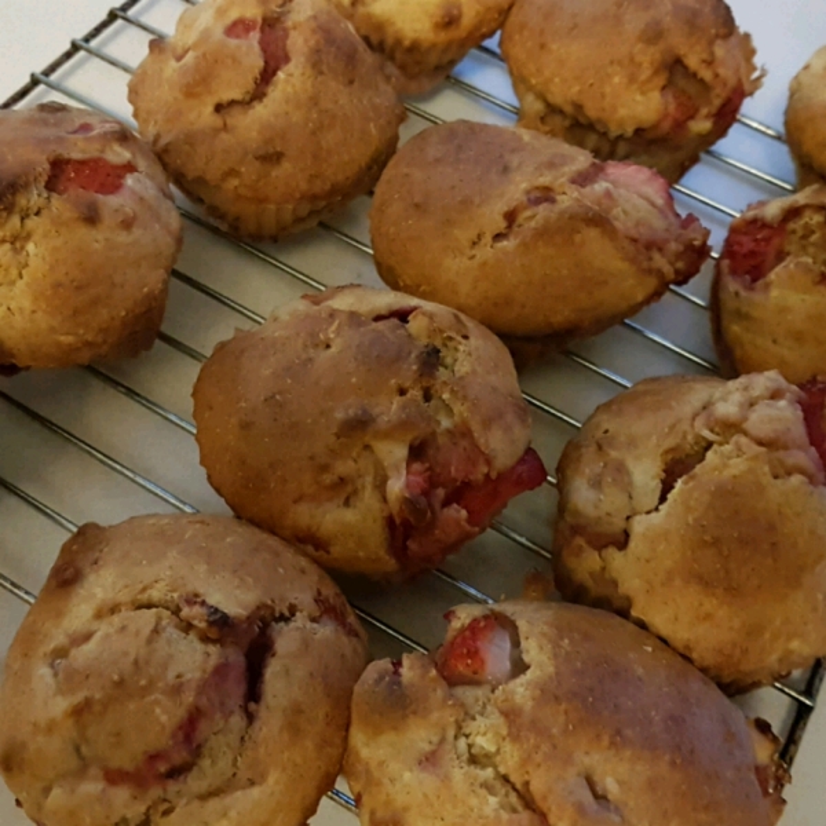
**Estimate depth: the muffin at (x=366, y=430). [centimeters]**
30.5 centimeters.

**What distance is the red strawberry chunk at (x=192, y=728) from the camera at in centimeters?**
I'd estimate 27.2 centimeters.

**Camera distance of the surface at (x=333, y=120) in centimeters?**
Estimated at 36.1 centimeters.

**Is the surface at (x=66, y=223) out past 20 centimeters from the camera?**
yes

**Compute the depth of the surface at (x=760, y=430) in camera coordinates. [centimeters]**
It's 29.9 centimeters away.

